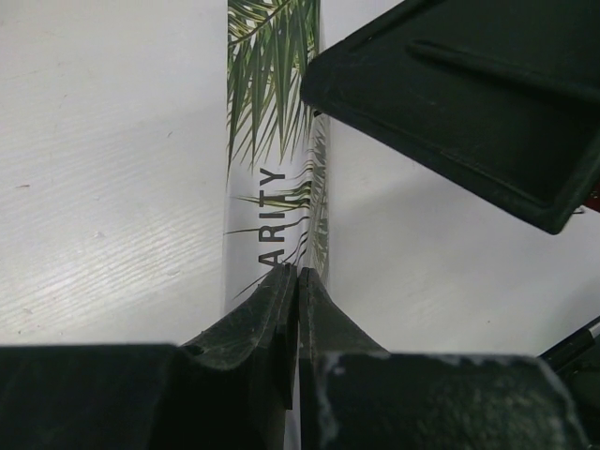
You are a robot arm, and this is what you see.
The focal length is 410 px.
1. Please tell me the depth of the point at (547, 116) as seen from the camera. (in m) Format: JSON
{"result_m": 0.079}
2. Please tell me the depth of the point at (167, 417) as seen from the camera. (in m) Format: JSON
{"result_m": 0.034}
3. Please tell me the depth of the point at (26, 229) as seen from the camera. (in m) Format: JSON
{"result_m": 0.292}
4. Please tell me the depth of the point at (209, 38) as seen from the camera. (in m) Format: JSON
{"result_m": 0.346}
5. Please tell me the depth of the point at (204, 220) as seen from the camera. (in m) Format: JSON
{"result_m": 0.319}
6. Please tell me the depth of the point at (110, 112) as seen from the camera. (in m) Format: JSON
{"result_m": 0.318}
